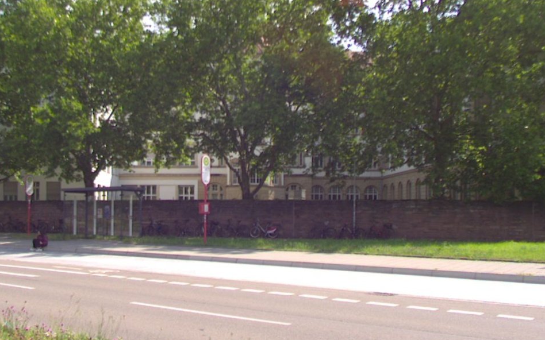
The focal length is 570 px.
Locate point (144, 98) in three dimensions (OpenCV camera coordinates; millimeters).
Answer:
(-6773, -3696, 29916)

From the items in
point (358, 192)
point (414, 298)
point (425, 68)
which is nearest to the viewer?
point (414, 298)

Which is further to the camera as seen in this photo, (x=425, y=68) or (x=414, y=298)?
(x=425, y=68)

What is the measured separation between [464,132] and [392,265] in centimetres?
2030

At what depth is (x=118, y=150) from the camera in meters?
40.2

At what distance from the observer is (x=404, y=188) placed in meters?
63.8

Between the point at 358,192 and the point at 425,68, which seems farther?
the point at 358,192

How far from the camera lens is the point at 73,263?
18.8m

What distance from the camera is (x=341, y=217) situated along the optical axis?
112ft

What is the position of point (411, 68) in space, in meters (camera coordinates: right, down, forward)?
(6.90, -4.99, 30.37)

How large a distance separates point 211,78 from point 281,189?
114 ft

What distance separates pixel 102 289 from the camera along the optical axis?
11320mm

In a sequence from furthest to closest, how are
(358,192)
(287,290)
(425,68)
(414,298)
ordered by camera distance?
(358,192) → (425,68) → (287,290) → (414,298)

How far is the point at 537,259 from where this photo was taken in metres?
16.3

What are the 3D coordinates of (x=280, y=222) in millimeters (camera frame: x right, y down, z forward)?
(402, 3073, 34430)

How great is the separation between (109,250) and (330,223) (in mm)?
15368

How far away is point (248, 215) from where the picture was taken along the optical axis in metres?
34.7

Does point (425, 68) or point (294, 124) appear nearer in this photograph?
point (425, 68)

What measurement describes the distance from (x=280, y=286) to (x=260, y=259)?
4.85 metres

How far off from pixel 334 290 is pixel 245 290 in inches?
73.2

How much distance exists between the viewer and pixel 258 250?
822 inches

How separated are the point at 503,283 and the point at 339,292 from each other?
4148 millimetres

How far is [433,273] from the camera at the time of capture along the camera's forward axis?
1461 centimetres
